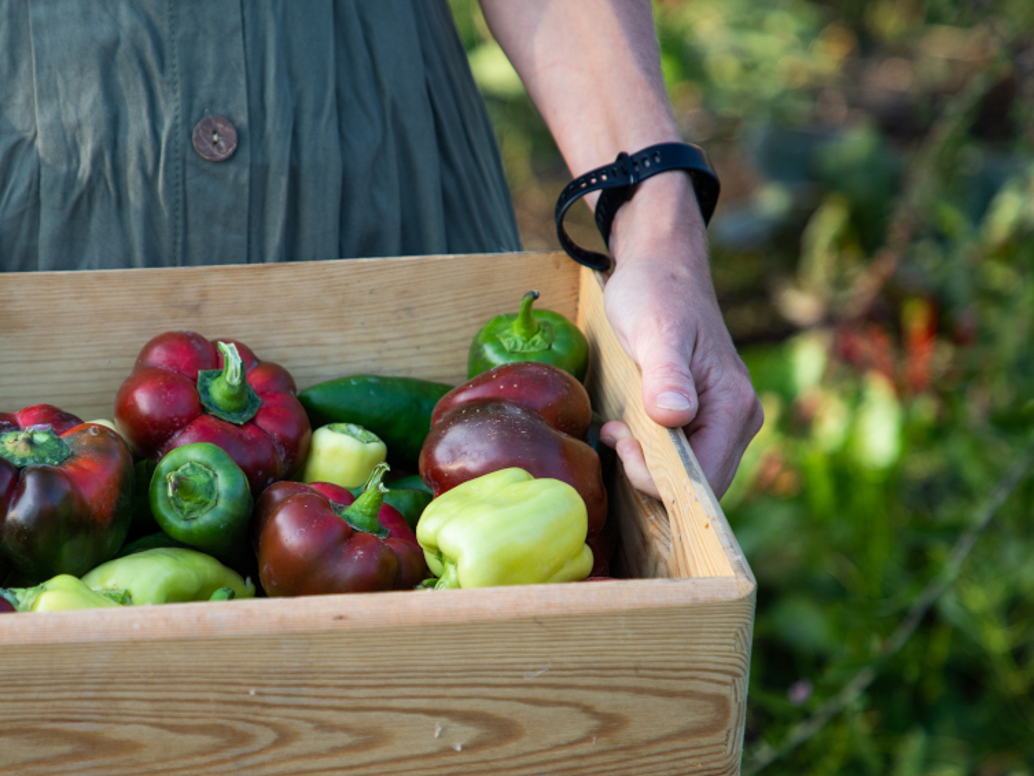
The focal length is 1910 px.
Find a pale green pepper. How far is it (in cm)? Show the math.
Location: (506, 532)
Endpoints: (416, 536), (587, 528)
Span in the image = √((587 − 416)² + (536 − 528)²) = 171 px
True span ≈ 7.1 cm
Depth = focal length × true span / span in the image = 1910 × 7.1 / 171 = 79.3 cm
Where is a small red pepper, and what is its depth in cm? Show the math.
Location: (213, 405)
Endpoints: (129, 375), (309, 440)
Span in the image = √((309 − 129)² + (440 − 375)²) = 191 px
True span ≈ 9.0 cm
Depth = focal length × true span / span in the image = 1910 × 9.0 / 191 = 90.0 cm
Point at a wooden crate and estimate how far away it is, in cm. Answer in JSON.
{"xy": [236, 673], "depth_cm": 69.9}
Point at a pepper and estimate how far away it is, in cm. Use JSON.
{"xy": [28, 499], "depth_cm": 80.8}
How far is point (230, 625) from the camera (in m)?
0.69
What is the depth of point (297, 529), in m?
0.81
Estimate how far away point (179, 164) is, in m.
0.94
